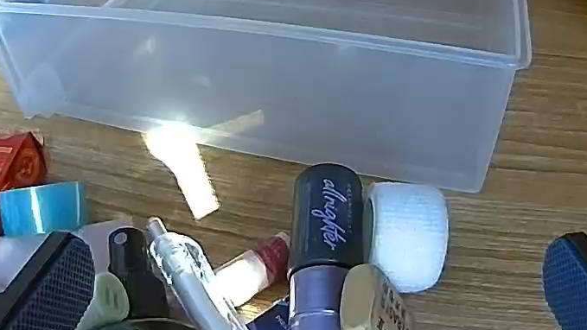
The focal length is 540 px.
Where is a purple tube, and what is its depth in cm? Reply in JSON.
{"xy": [322, 284], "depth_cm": 16.7}
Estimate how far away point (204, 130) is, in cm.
24.7
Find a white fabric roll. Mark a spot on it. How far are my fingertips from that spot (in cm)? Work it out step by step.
Where the fingertips would meet: at (321, 238), depth ≈ 12.9 cm
White fabric roll: at (408, 233), depth ≈ 17.6 cm
Forward = object depth - fingertip depth = 17.6 - 12.9 = 4.7 cm
Right of the fingertips ≈ 3.0 cm
Down from the fingertips ≈ 1.2 cm
Straight-line distance = √(forward² + right² + down²) = √(4.7² + 3.0² + 1.2²) = 5.7 cm
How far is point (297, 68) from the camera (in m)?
0.20
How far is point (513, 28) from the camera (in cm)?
19.1
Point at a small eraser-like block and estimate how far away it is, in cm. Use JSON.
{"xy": [382, 324], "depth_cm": 14.7}
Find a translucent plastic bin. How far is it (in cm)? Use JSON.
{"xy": [258, 53], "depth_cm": 20.4}
